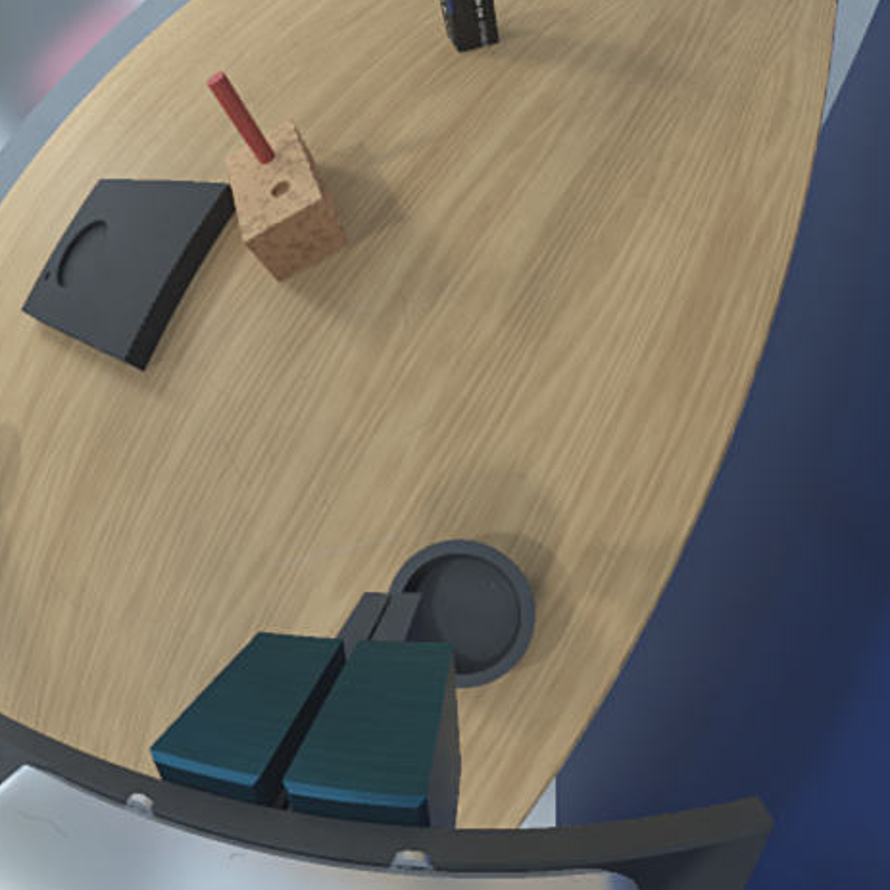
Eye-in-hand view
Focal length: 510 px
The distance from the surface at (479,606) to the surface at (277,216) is 183 millimetres.
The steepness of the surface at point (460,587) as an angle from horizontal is 0°.
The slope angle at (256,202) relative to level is 0°.
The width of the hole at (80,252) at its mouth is 53 millimetres.
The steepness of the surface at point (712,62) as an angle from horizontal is 0°.
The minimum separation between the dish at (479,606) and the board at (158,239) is 183 millimetres.
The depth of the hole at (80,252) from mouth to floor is 6 millimetres.
